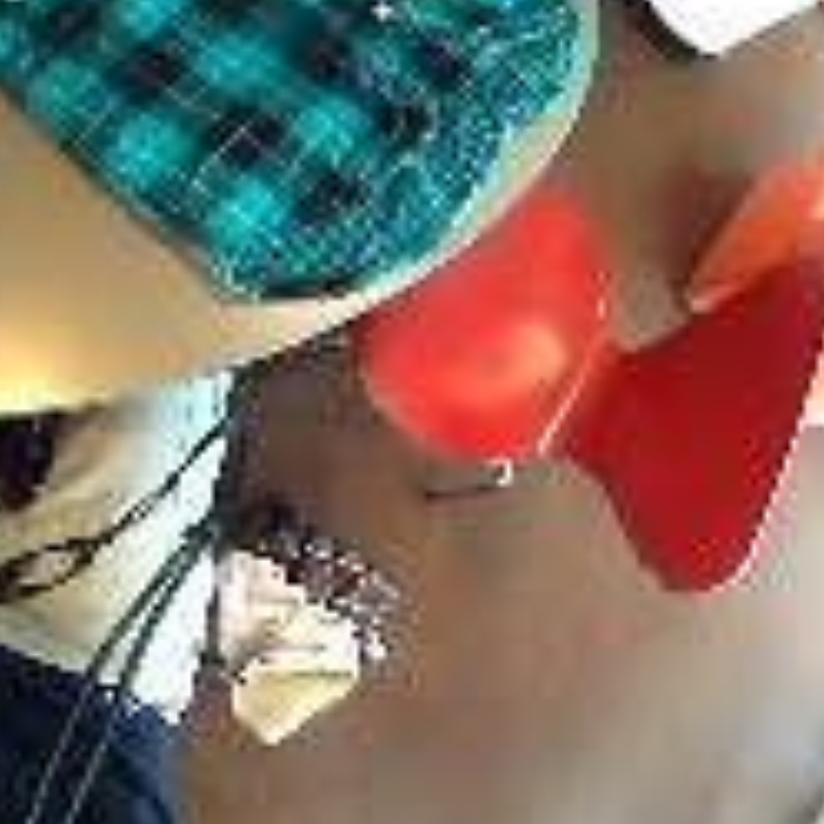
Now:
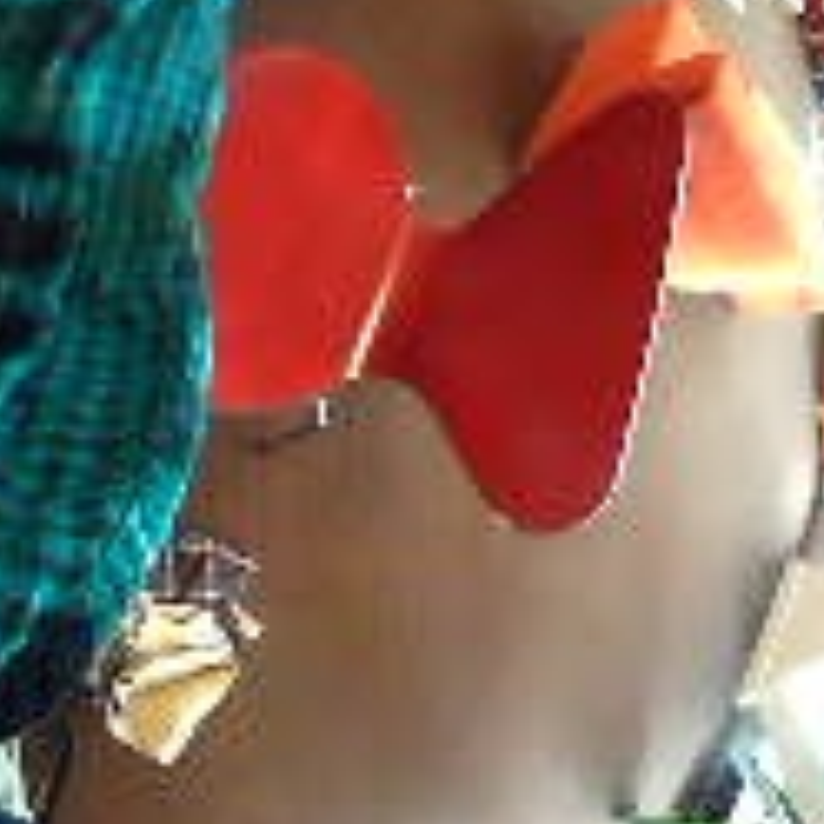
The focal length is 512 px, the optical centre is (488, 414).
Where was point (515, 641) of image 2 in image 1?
[602, 731]
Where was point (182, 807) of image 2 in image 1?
[262, 794]
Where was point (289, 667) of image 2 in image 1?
[400, 695]
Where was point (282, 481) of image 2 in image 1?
[444, 531]
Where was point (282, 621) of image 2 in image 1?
[407, 653]
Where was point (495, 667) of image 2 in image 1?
[578, 751]
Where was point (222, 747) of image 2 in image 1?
[322, 746]
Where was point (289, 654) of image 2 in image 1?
[403, 684]
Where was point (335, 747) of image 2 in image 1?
[416, 782]
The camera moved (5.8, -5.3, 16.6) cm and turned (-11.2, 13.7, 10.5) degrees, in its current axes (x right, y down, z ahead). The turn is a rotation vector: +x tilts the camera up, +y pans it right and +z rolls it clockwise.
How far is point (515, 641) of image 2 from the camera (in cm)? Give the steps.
In image 1: (602, 731)
Lens distortion: too large to triangulate
Estimated depth: about 154.2 cm
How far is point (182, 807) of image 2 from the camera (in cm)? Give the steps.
In image 1: (262, 794)
Lens distortion: too large to triangulate
Estimated depth: about 82.6 cm
